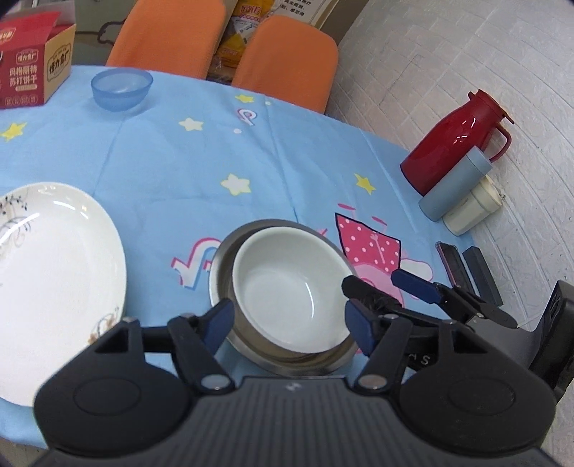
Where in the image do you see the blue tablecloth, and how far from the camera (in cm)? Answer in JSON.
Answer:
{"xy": [214, 151], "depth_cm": 34.2}

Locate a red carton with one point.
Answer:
(31,68)

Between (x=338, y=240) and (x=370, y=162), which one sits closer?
(x=338, y=240)

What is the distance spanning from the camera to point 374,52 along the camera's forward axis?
90.3cm

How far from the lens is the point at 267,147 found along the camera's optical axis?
40.0 cm

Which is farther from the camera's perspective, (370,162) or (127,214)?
(370,162)

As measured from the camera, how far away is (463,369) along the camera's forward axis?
0.057 metres

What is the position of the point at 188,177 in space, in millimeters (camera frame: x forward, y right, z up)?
(295, -127, 72)

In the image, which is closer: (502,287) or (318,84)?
(502,287)

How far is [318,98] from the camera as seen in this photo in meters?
0.942

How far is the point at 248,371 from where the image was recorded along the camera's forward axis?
0.204m

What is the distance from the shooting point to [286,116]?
496 millimetres

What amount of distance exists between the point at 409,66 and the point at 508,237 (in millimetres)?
670

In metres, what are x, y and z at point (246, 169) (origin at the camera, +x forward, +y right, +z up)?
(0.348, -0.066, 0.093)

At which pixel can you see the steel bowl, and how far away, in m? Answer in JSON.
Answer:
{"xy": [230, 252], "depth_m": 0.213}

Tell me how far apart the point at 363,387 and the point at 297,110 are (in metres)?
0.575

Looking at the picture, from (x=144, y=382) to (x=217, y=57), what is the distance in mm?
1239

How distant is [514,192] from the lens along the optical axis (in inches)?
17.86

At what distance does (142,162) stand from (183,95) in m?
0.199

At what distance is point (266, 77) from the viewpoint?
32.97 inches

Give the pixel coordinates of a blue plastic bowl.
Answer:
[121, 89]

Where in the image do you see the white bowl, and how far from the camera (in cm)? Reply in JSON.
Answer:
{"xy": [287, 291], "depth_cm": 25.1}
